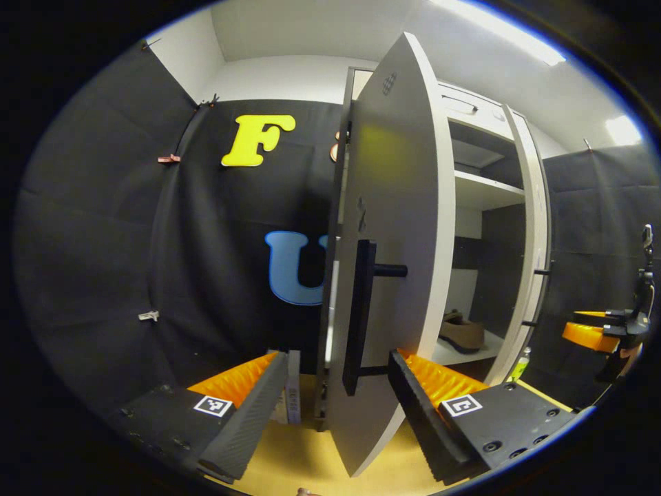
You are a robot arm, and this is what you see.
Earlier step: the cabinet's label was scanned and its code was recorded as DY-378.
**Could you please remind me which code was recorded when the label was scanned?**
DY-378

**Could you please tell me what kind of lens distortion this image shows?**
Strong fisheye distortion

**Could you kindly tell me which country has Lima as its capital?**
Peru

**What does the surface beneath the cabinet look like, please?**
Light, yellowish wood-like surface

**whats closer to the camera the point at (164, 255) or the point at (484, 204)**
The point at (484, 204).

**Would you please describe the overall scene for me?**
A two-fingered gripper with orange inner pads is near the dark handle of an open cabinet door. The cabinet is pale, and a brown shoe sits inside it. Black cloth hangs behind, with a yellow letter F and a blue letter U on it, and part of another robot gripper is visible at the right.

**Seen from the camera, which is farther off, the cabinet shelf at (449, 353) or the point at (310, 266)?**
The point at (310, 266).

